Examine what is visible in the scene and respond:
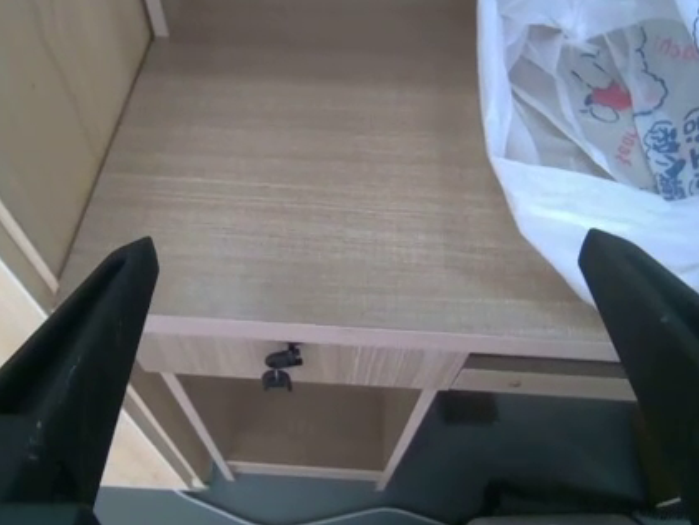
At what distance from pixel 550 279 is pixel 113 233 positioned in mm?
329

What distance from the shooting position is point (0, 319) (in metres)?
0.397

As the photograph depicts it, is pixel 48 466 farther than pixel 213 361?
No

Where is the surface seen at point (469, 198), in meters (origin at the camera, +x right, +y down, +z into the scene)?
(0.095, -0.051, 0.458)

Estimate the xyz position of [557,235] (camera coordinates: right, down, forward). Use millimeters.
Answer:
(135, -17, 374)

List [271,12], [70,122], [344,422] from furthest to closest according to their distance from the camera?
[344,422] → [271,12] → [70,122]

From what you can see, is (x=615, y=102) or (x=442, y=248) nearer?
(x=442, y=248)

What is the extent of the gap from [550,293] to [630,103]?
0.785ft

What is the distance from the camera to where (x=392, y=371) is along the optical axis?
1.573 feet

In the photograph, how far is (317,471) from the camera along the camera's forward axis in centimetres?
89.7

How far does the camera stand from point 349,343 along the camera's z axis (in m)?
0.395

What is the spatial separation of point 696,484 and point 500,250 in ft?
1.133

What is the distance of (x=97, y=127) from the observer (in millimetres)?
441

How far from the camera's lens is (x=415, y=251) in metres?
0.423

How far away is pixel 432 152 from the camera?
19.13 inches

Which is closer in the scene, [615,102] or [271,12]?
[615,102]

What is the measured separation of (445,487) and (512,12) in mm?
783

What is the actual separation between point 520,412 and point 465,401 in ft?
0.339

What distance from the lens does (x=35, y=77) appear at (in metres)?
0.347

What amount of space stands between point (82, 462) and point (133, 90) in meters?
0.486

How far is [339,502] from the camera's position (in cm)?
95.8

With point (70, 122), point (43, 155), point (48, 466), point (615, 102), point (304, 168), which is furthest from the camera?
point (615, 102)

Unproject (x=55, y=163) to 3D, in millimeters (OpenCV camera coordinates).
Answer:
(-208, -69, 379)
